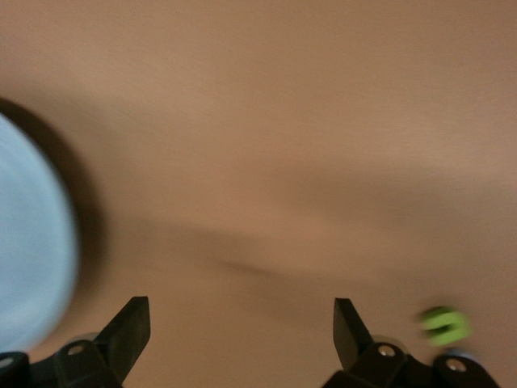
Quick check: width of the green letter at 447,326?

32 millimeters.

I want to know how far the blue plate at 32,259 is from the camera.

228 millimeters.

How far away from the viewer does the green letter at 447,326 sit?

226 millimeters.

